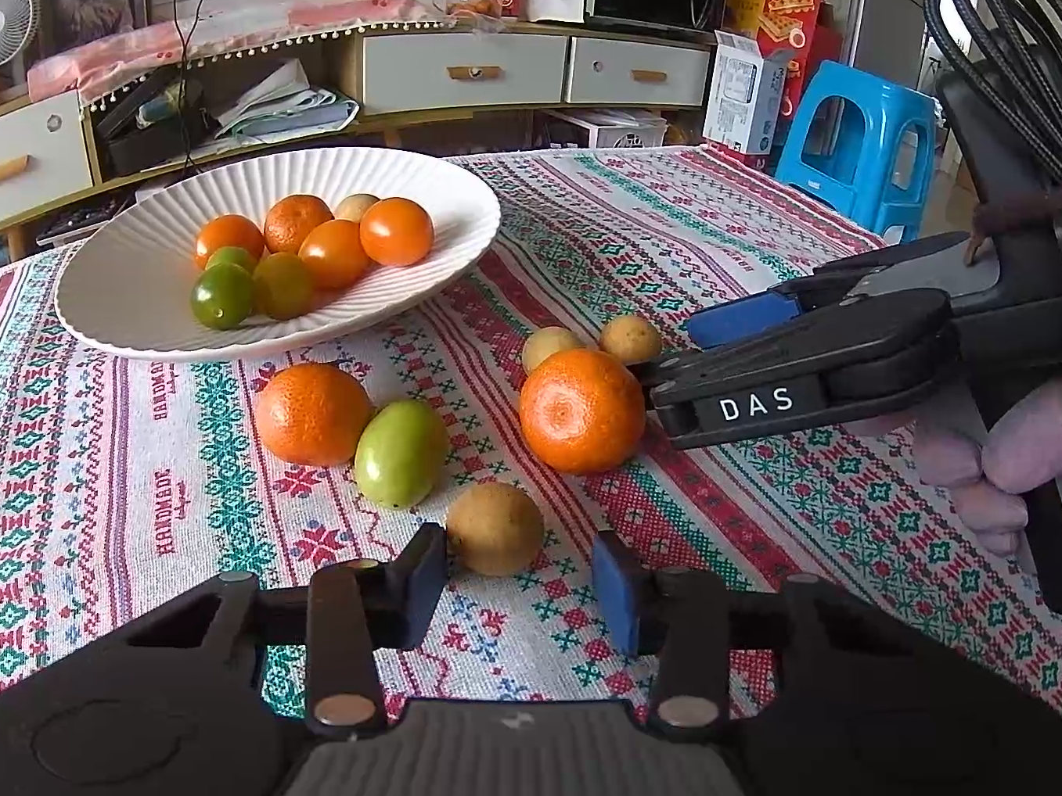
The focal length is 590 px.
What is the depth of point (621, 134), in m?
1.300
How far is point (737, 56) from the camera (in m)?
1.210
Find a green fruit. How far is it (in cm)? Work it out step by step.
Position in the image: (401, 453)
Endpoints: (393, 508), (409, 399)
Size in the image = sqrt((409 - 393)^2 + (508 - 399)^2) = 110 px
Physical size ≈ 3.3 cm
Depth = focal length * physical size / size in the image = 590 * 3.3 / 110 = 17.7 cm
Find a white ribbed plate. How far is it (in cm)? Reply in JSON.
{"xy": [106, 295], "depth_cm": 20.7}
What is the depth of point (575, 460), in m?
0.178
